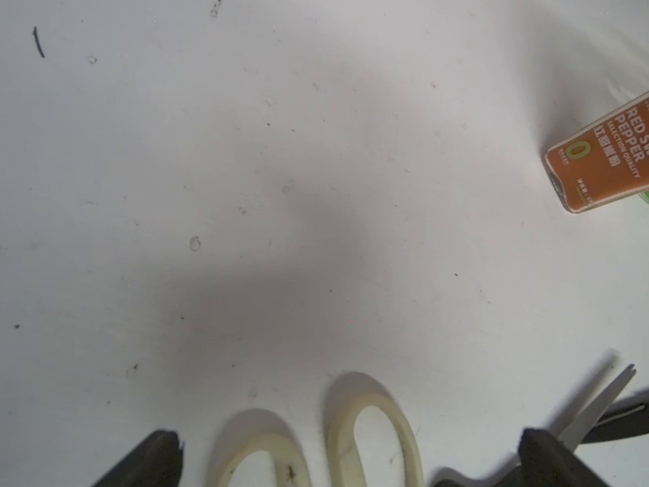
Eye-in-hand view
Operator: Give the depth of pixel (304,178) relative to the camera. Report lengths in centimetres. Round it.
Robot: 18 centimetres
Operator: Is pixel (120,86) farther from the camera than pixel (568,197)? Answer yes or no.
Robot: No
Operator: distance camera pixel (561,305)
Report lengths in centimetres. Round it.
Robot: 21 centimetres
Operator: Could you work out the distance between pixel (594,255) and pixel (251,405), in centimetres? Round it.
Robot: 22 centimetres
